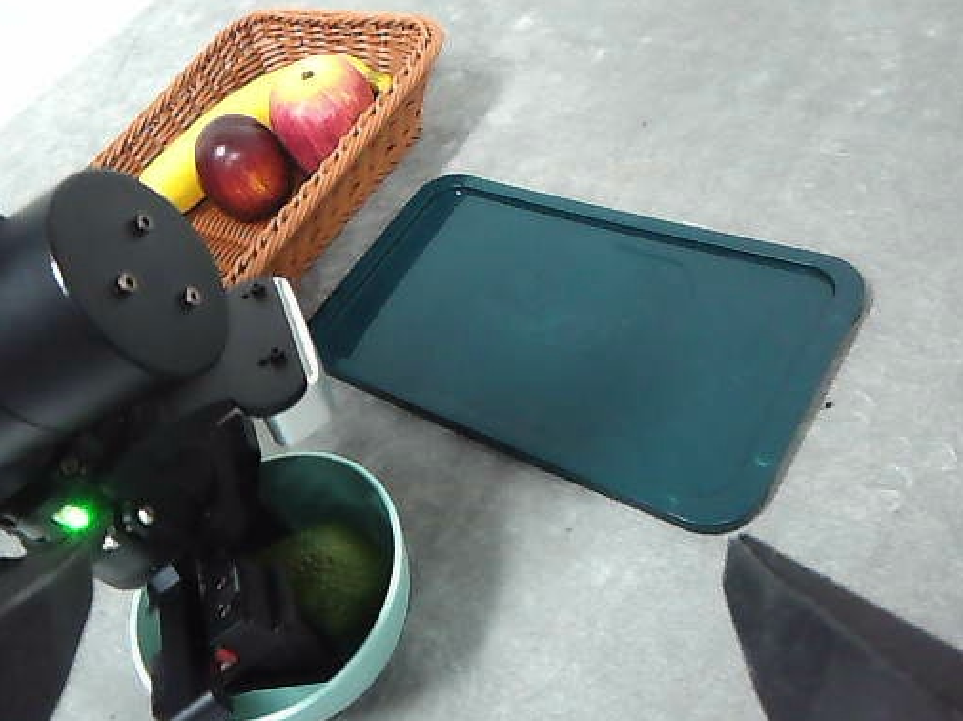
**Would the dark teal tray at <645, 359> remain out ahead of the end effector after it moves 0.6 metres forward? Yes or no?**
No.

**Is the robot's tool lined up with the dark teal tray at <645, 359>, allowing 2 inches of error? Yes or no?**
No.

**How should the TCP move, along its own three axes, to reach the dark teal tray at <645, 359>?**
Right by 0.117 metres; down by 0.082 metres; forward by 0.291 metres.

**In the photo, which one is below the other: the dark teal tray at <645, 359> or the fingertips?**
The fingertips.

